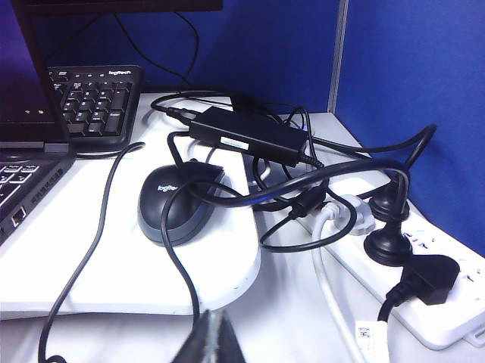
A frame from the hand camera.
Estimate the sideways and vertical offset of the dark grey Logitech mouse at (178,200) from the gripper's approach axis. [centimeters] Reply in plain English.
To center the dark grey Logitech mouse at (178,200) on the tool axis, the gripper moves 4.5 centimeters to the left and 6.5 centimeters down.
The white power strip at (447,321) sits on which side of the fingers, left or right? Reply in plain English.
To center on the white power strip at (447,321), the arm must translate right.
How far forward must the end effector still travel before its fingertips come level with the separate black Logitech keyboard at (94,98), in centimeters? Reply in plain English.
The axial distance from the jaws to the separate black Logitech keyboard at (94,98) is 35.7 centimeters.
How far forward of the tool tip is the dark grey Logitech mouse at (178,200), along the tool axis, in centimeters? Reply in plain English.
Along the tool axis, the dark grey Logitech mouse at (178,200) sits beyond the tool tip by 14.7 centimeters.
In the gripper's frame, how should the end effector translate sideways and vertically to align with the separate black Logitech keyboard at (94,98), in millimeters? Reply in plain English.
To line the gripper up with the separate black Logitech keyboard at (94,98) in its own frame, it should move 190 millimeters to the left and 58 millimeters down.
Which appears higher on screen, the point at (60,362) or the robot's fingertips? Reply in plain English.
The robot's fingertips are higher in the image.
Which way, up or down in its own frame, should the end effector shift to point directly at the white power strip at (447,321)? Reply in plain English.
In gripper coordinates, pointing straight at the white power strip at (447,321) requires the gripper to move down.
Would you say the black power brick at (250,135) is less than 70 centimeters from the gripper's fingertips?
Yes.
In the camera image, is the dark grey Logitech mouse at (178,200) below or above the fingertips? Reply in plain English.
The dark grey Logitech mouse at (178,200) appears above the fingertips in the camera image.
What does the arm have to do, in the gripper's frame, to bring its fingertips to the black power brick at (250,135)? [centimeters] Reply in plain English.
The hand-frame displacement from the fingertips to the black power brick at (250,135) is 0.7 centimeters to the right, 7.9 centimeters down and 29.8 centimeters forward.
